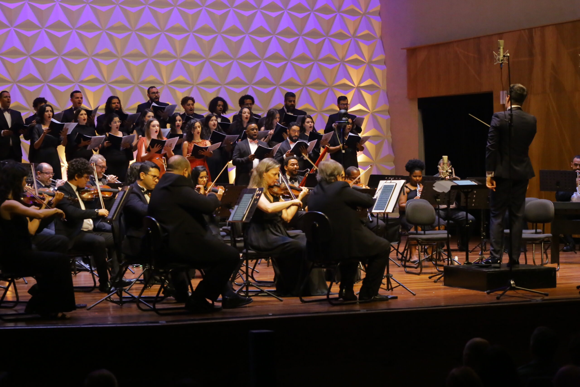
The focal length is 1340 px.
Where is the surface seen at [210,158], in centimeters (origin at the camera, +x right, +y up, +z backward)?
(-99, 44, -1680)

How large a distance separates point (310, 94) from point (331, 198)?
12.3 meters

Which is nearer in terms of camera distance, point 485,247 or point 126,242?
point 126,242

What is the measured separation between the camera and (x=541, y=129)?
18.5 m

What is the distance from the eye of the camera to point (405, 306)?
9.16 meters

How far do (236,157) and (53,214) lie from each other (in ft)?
23.8

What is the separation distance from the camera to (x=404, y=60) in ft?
71.8

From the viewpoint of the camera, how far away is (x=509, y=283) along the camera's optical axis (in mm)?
10223

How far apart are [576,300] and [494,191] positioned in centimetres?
190

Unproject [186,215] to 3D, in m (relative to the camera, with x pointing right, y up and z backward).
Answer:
(-0.68, -0.15, -8.86)

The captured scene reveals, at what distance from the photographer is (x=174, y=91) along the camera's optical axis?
20.4 metres

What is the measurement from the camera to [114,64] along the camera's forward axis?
779 inches

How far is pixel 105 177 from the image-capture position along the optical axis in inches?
571

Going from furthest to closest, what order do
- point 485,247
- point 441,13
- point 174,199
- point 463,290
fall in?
point 441,13 → point 485,247 → point 463,290 → point 174,199

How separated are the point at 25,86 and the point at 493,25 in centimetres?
680

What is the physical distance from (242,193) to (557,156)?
29.8 feet

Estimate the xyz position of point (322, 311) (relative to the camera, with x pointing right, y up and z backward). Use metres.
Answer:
(0.21, -0.77, -8.74)

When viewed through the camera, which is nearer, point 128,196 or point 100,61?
point 128,196

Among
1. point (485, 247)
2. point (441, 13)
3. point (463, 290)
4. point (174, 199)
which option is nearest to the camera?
point (174, 199)

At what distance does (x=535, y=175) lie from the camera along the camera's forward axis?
725 inches

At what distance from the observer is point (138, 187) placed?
1067 centimetres

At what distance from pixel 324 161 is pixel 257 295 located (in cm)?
140

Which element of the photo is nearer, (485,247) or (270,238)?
(270,238)
